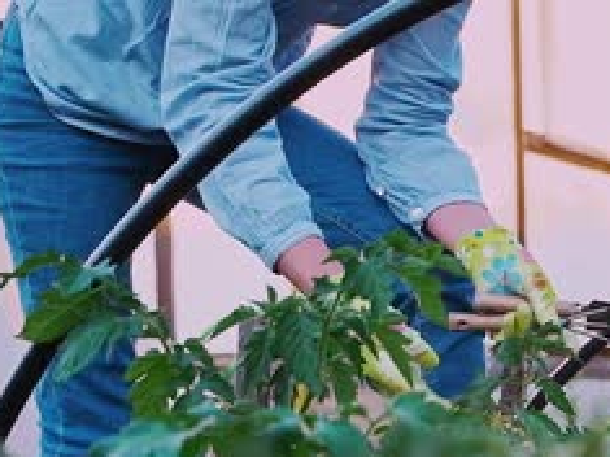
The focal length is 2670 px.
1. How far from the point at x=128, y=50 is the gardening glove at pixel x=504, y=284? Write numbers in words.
sixty-nine centimetres
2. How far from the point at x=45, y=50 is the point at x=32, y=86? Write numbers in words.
eight centimetres
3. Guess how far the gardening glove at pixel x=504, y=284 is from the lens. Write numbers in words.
three hundred twenty-five centimetres
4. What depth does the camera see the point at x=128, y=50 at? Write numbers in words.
three hundred fifty-nine centimetres
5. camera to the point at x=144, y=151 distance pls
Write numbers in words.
three hundred sixty-nine centimetres
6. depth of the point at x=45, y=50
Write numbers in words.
three hundred sixty-two centimetres
